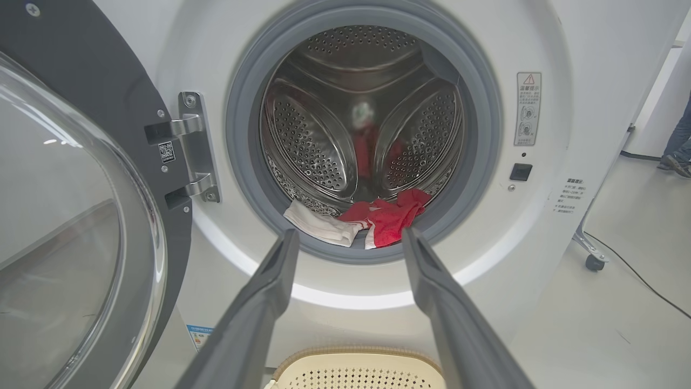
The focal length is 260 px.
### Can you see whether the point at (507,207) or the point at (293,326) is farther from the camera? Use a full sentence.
In this photo, of the point at (507,207) and the point at (293,326), the more distant one is the point at (293,326).

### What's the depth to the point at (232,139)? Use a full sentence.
From the viewpoint of this photo, the point at (232,139) is 0.318 metres away.

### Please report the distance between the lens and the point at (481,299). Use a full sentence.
Seen from the camera, the point at (481,299) lies at a depth of 0.405 metres.

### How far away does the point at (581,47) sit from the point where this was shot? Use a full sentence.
From the lens, the point at (581,47) is about 0.236 metres away.

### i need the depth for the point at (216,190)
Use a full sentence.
From the viewpoint of this photo, the point at (216,190) is 0.351 metres away.

